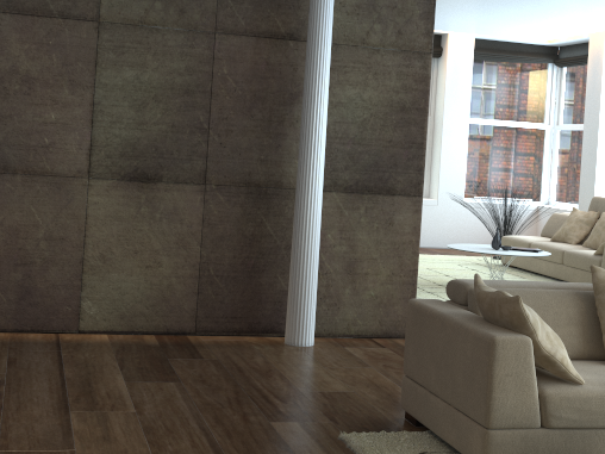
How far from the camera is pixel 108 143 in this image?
22.4 ft

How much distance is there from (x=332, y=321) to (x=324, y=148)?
1.23 meters

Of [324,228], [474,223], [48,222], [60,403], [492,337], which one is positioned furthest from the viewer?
[474,223]

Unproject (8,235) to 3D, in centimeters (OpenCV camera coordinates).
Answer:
(-184, 5, 672)

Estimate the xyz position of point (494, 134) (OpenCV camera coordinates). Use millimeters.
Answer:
(2781, -1342, 15141)

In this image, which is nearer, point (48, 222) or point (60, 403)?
point (60, 403)

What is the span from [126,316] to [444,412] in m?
2.88

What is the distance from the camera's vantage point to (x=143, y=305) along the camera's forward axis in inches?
274

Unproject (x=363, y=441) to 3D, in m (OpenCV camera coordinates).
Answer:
(0.27, 0.94, 4.71)

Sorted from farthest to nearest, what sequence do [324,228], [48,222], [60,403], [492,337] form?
[324,228] > [48,222] > [60,403] > [492,337]

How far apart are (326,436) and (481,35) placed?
10707 millimetres

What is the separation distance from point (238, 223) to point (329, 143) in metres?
0.82

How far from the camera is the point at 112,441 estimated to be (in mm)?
4559

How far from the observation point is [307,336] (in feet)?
22.8

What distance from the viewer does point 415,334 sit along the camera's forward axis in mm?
5079

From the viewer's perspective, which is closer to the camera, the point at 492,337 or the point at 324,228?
the point at 492,337

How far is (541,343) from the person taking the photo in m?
4.35

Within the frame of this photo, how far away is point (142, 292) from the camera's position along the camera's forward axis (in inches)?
274

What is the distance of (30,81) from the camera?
6.66 meters

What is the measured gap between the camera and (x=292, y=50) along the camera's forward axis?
7056mm

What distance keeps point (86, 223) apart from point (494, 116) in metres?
9.45

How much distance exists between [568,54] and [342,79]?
863 cm

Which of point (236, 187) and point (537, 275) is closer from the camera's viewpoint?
point (236, 187)
